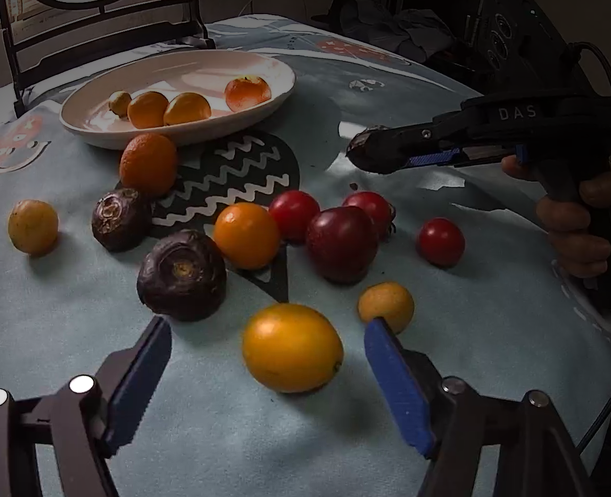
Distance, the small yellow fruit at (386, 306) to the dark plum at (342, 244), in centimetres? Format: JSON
{"result_cm": 3.8}
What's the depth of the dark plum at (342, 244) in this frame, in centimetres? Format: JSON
{"result_cm": 16.0}
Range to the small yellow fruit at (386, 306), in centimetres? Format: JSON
{"result_cm": 15.0}
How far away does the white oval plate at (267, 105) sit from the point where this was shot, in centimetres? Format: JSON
{"result_cm": 24.6}
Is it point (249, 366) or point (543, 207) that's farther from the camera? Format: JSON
{"result": "point (543, 207)"}
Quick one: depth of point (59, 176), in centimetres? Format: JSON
{"result_cm": 21.6}
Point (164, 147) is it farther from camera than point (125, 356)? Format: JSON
{"result": true}
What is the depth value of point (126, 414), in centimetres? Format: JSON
{"result_cm": 6.5}
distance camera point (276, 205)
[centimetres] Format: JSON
{"result_cm": 18.6}
